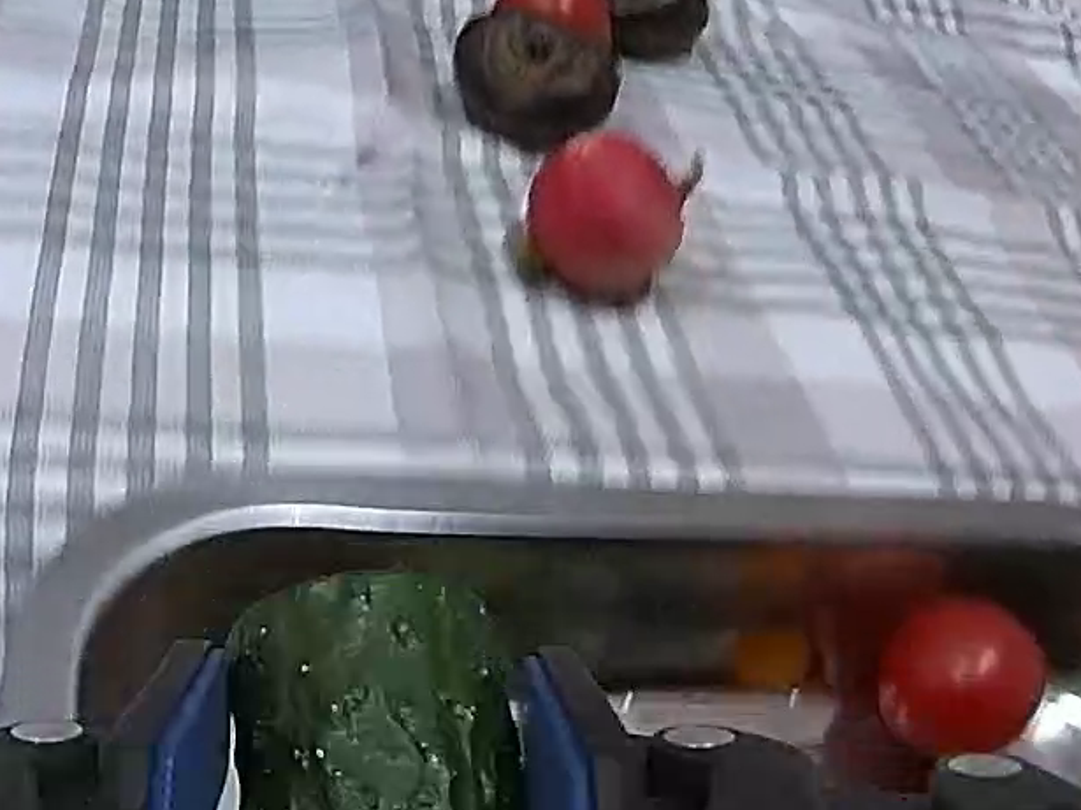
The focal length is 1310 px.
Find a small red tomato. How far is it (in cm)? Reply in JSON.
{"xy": [958, 675], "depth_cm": 23.3}
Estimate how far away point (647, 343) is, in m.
0.299
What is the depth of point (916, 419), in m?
0.296
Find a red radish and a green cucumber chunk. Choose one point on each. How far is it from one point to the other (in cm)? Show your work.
Red radish: at (607, 216), depth ~ 29.1 cm
Green cucumber chunk: at (378, 745), depth ~ 13.4 cm
Difference in the image plane ~ 8.9 cm
Depth difference = 29.1 - 13.4 = 15.7 cm
Straight-line distance = sqrt(difference in the image plane**2 + depth difference**2) = sqrt(8.9**2 + 15.7**2) = 18.0 cm
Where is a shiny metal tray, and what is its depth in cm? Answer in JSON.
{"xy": [164, 561], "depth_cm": 21.3}
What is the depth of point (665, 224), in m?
0.295
